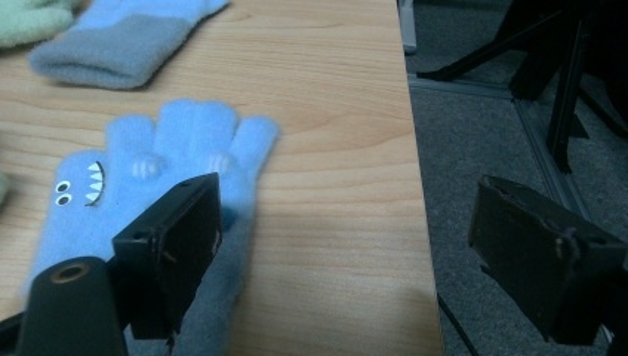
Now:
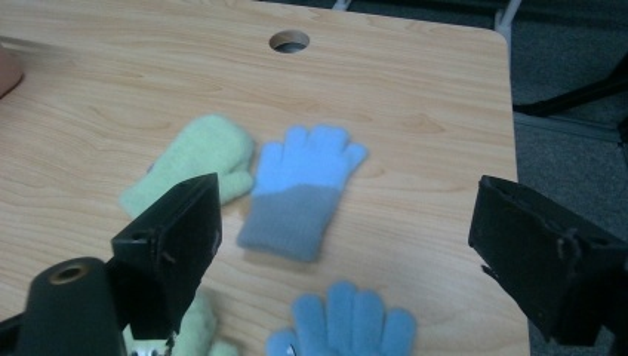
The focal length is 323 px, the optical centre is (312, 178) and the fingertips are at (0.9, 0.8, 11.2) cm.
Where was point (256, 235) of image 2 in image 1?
[69, 49]
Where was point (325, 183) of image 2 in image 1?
[170, 15]
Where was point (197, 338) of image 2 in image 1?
out of view
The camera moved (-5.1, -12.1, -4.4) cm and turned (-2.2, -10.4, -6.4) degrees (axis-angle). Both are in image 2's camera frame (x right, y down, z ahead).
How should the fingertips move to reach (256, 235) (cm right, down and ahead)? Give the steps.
Same point in image 1: (69, 49)
Lens distortion: small
Corrected for the turn = (69, 49) rotated by (2.2, 10.4, 6.4) degrees = (162, 28)
Disparity in y = 28 - 235 = -207 px
Pixels from centre = 28 - 178 = -150 px
Depth = (focal length * move down - pixels from centre * move ahead) / disparity = (323 * (-12.1) - (-150) * (-4.4)) / (-207) = (-3908.3 - 660) / (-207) = -4568.3 / (-207) = 22.1 cm
Right of the camera = (x - centre x) * depth / focal length = (256 - 312) * 22.1 / 323 = -3.8 cm
Down from the camera = (y - centre y) * depth / focal length = (235 - 178) * 22.1 / 323 = 3.9 cm
Offset = (right, down, depth) - fingertips = (-3.8, 3.9, 22.1) - (0.9, 0.8, 11.2) = (-4.7, 3.1, 10.9) cm
If I closed now, would that point be between the fingertips? no
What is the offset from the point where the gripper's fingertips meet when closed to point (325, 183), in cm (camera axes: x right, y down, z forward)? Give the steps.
Same point in image 1: (170, 15)
Lens distortion: small
Corrected for the turn = (170, 15) rotated by (2.2, 10.4, 6.4) degrees = (252, -3)
Disparity in y = -3 - 183 = -186 px
Pixels from centre = -3 - 178 = -181 px
Depth = (focal length * move down - pixels from centre * move ahead) / disparity = (323 * (-12.1) - (-181) * (-4.4)) / (-186) = (-3908.3 - 796.4) / (-186) = -4704.7 / (-186) = 25.3 cm
Right of the camera = (x - centre x) * depth / focal length = (325 - 312) * 25.3 / 323 = 1.0 cm
Down from the camera = (y - centre y) * depth / focal length = (183 - 178) * 25.3 / 323 = 0.4 cm
Offset = (right, down, depth) - fingertips = (1.0, 0.4, 25.3) - (0.9, 0.8, 11.2) = (0.1, -0.4, 14.1) cm
If I closed now, would that point be between the fingertips? no
